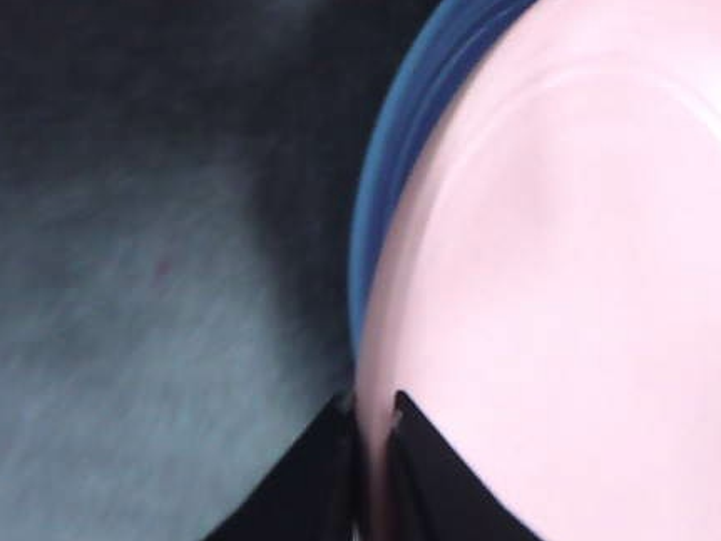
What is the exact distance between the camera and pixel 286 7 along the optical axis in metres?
0.184

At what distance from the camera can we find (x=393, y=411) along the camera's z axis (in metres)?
0.115

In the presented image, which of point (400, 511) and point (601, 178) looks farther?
point (601, 178)

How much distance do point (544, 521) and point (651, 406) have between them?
0.152ft

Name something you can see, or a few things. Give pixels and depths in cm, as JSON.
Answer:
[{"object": "blue plate", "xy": [494, 9], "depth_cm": 18.3}, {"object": "pink plate", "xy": [644, 319], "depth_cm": 19.1}]

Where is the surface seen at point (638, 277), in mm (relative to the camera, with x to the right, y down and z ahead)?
(69, 2, 189)

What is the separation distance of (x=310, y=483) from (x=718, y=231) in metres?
0.156

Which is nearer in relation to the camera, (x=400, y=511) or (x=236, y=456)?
(x=400, y=511)

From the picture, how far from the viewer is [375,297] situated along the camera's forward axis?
0.365 feet

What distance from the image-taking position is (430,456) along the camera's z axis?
0.100 m

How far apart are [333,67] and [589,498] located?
12.2cm

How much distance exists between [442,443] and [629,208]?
106mm

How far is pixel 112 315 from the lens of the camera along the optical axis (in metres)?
0.174

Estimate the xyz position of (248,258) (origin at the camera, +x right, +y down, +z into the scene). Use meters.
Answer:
(-0.028, -0.003, 0.187)

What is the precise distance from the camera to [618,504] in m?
0.189

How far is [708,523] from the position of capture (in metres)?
0.207

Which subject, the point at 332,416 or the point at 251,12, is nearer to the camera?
the point at 332,416

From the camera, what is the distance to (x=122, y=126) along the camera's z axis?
0.170m
